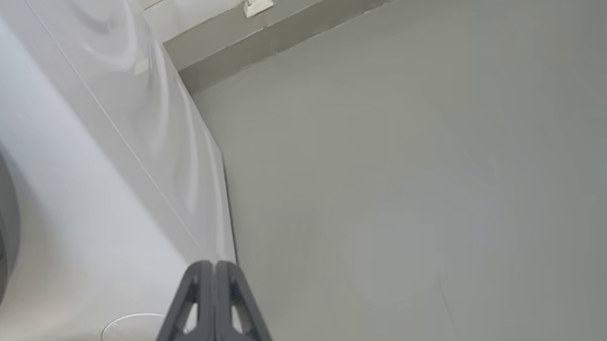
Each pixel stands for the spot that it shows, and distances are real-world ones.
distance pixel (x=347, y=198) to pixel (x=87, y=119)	0.407 meters
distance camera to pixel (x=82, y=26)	0.391 meters
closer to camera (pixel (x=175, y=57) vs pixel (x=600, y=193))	Pixel (x=600, y=193)
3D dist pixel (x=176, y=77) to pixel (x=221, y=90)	0.405 meters
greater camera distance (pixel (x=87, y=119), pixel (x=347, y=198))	Pixel (x=347, y=198)
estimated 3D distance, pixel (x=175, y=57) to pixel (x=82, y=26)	0.693 meters
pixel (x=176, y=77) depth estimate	0.669 meters
